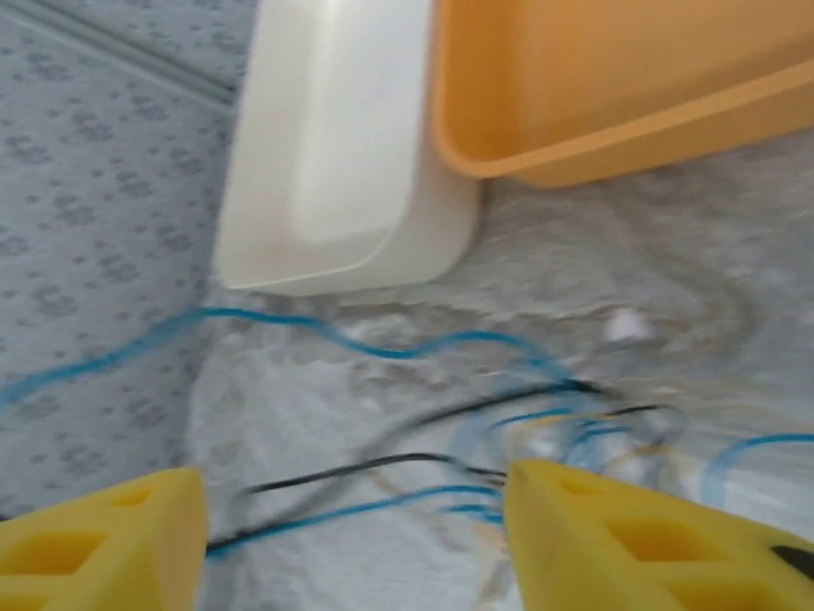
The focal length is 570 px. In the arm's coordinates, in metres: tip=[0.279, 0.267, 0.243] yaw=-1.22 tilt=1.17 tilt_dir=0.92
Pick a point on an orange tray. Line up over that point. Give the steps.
Orange tray: pixel (604, 48)
Where the gripper would land: right of the image
Offset right in the image ≈ -0.021 m
Offset up in the image ≈ 0.254 m
Image right, in the arm's axes = (cos(yaw), sin(yaw)) = (cos(-1.22), sin(-1.22)) = (0.344, -0.939)
Image up, in the arm's axes = (-sin(yaw), cos(yaw)) = (0.939, 0.344)
Move = offset right × image right + offset up × image up = -0.021 × (0.344, -0.939) + 0.254 × (0.939, 0.344) = (0.231, 0.107) m
New position = tip + move = (0.279, 0.267) + (0.231, 0.107) = (0.510, 0.374) m
Length of the move = √(0.231² + 0.107²) = 0.255 m
Lined up to begin with (within 0.02 m)? 0.255 ≥ 0.02, so no
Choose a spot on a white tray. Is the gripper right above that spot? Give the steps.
White tray: pixel (341, 200)
Where the gripper would land: right of the image
Offset right in the image ≈ -0.273 m
Offset up in the image ≈ 0.280 m
Image right, in the arm's axes = (cos(yaw), sin(yaw)) = (cos(-1.22), sin(-1.22)) = (0.344, -0.939)
Image up, in the arm's axes = (-sin(yaw), cos(yaw)) = (0.939, 0.344)
Move = offset right × image right + offset up × image up = -0.273 × (0.344, -0.939) + 0.280 × (0.939, 0.344) = (0.169, 0.353) m
New position = tip + move = (0.279, 0.267) + (0.169, 0.353) = (0.448, 0.620) m
Length of the move = √(0.169² + 0.353²) = 0.391 m
Lined up (within 0.02 m)? 0.391 ≥ 0.02, so no
